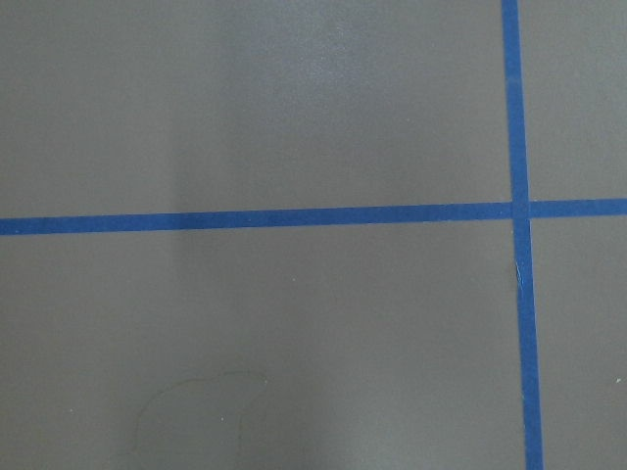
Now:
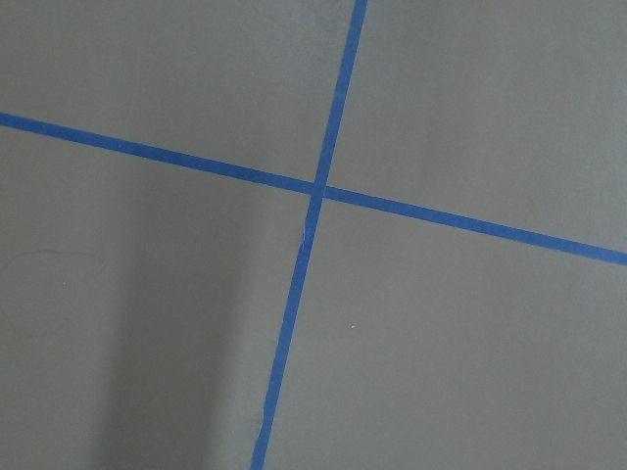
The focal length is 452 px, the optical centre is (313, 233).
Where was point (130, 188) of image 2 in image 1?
[276, 271]
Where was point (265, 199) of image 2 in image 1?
[455, 239]
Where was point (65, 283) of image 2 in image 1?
[222, 418]
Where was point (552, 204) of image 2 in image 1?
out of view
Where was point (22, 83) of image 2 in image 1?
[108, 173]
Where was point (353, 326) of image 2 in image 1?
[618, 380]
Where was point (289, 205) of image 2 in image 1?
[488, 239]
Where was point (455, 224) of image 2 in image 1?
out of view
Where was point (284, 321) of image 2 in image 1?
[524, 397]
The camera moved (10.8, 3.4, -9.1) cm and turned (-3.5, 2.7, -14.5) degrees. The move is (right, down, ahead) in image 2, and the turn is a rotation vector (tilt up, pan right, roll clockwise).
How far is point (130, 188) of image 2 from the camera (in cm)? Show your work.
Same point in image 1: (276, 271)
Lens distortion: small
With the camera's turn undone = (276, 271) rotated by (3.5, -2.7, 14.5) degrees = (250, 231)
Shift in x = 250 − 130 = 120 px
Pixels from centre = 250 − 313 = -63 px
Depth = (focal length × move right − pixels from centre × move ahead) / shift = (452 × 10.8 − (-63) × (-9.1)) / 120 = (4881.6 − 573.3) / 120 = 4308.3 / 120 = 35.9 cm
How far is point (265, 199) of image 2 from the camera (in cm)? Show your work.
Same point in image 1: (455, 239)
Lens distortion: small
With the camera's turn undone = (455, 239) rotated by (3.5, -2.7, 14.5) degrees = (430, 244)
Shift in x = 430 − 265 = 165 px
Pixels from centre = 430 − 313 = 117 px
Depth = (focal length × move right − pixels from centre × move ahead) / shift = (452 × 10.8 − 117 × (-9.1)) / 165 = (4881.6 − (-1064.7)) / 165 = 5946.3 / 165 = 36.0 cm
